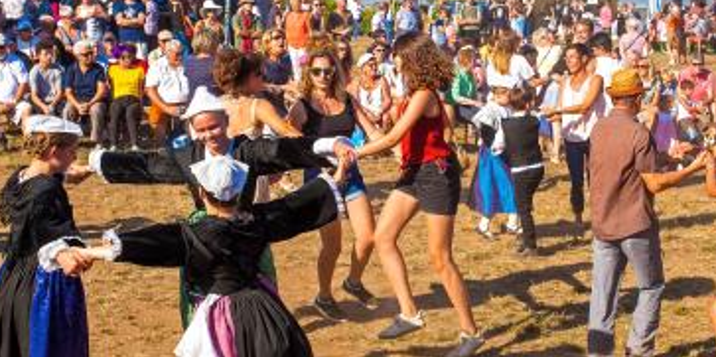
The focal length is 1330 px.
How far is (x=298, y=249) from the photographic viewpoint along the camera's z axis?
11.7 m

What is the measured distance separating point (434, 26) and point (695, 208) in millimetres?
18608

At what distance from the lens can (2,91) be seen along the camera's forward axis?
1691 centimetres

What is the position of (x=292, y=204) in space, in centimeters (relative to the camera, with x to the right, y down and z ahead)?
(-28, 11, 565)

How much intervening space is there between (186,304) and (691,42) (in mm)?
32619

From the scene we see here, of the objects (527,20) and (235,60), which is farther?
(527,20)

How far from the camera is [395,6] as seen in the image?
41.9m

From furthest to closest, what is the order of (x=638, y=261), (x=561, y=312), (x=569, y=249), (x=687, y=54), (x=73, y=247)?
1. (x=687, y=54)
2. (x=569, y=249)
3. (x=561, y=312)
4. (x=638, y=261)
5. (x=73, y=247)

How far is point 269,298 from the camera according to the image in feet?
18.1

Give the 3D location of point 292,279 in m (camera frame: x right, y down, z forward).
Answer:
(-0.52, 0.80, 10.59)

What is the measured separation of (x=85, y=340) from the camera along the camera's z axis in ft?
20.4

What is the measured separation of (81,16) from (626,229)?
16.9 meters

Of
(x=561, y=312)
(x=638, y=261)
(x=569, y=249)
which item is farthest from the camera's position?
(x=569, y=249)

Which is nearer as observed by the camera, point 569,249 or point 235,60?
point 235,60

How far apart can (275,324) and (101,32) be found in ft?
53.5

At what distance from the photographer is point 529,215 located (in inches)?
443

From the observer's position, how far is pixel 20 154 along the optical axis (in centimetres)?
1663

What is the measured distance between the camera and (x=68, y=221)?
6227 mm

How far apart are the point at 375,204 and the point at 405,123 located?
6007mm

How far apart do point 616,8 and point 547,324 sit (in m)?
34.6

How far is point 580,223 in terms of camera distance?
12.5m

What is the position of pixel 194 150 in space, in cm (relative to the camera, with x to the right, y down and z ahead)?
(-82, -14, 668)

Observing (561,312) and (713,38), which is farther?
(713,38)
